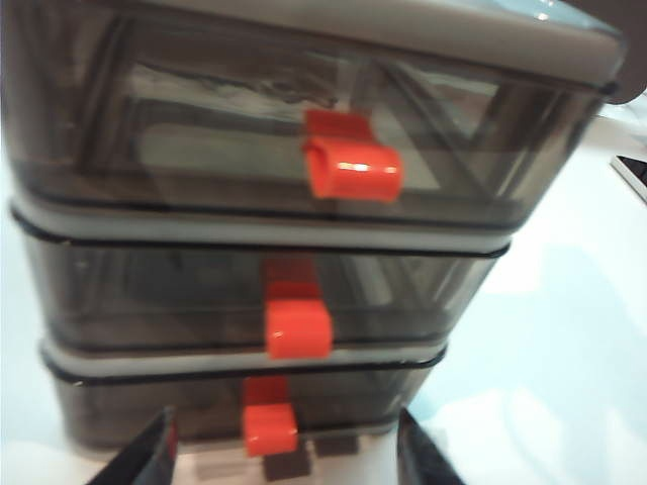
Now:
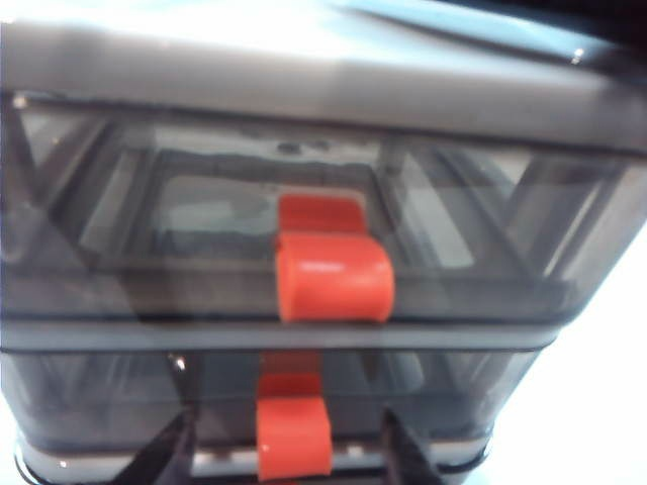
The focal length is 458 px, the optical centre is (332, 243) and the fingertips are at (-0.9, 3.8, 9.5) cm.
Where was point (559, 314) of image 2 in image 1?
[511, 224]
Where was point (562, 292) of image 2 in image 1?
[512, 207]
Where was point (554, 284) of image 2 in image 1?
[505, 202]
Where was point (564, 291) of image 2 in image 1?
[513, 207]
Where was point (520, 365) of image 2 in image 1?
[480, 272]
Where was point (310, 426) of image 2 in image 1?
[314, 317]
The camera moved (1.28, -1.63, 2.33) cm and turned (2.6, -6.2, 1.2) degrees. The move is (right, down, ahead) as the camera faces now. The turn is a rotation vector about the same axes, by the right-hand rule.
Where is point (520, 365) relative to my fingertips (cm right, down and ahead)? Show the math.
Same point in image 1: (480, 272)
Lens distortion: small
Without the rotation = (480, 272) rotated by (-2.6, 6.2, -1.2) degrees = (538, 291)
Disparity in y = 291 - 365 = -74 px
Pixels from centre = 291 - 243 = 48 px
Depth = (focal length * move down - pixels from centre * move ahead) / disparity = (458 * (-1.63) - 48 * 2.33) / (-74) = (-746.54 - 111.84) / (-74) = -858.38 / (-74) = 11.6 cm
Right of the camera = (x - centre x) * depth / focal length = (520 - 332) * 11.6 / 458 = 4.8 cm
Down from the camera = (y - centre y) * depth / focal length = (365 - 243) * 11.6 / 458 = 3.1 cm
Offset = (right, down, depth) - fingertips = (4.8, 3.1, 11.6) - (-0.9, 3.8, 9.5) = (5.7, -0.7, 2.1) cm
Between the fingers? no
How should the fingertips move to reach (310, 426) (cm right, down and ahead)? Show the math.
Same point in image 1: (314, 317)
Lens distortion: small
Without the rotation = (314, 317) rotated by (-2.6, 6.2, -1.2) degrees = (365, 339)
Disparity in y = 339 - 426 = -87 px
Pixels from centre = 339 - 243 = 96 px
Depth = (focal length * move down - pixels from centre * move ahead) / disparity = (458 * (-1.63) - 96 * 2.33) / (-87) = (-746.54 - 223.68) / (-87) = -970.22 / (-87) = 11.2 cm
Right of the camera = (x - centre x) * depth / focal length = (310 - 332) * 11.2 / 458 = -0.5 cm
Down from the camera = (y - centre y) * depth / focal length = (426 - 243) * 11.2 / 458 = 4.5 cm
Offset = (right, down, depth) - fingertips = (-0.5, 4.5, 11.2) - (-0.9, 3.8, 9.5) = (0.4, 0.7, 1.7) cm
Between the fingers? maybe
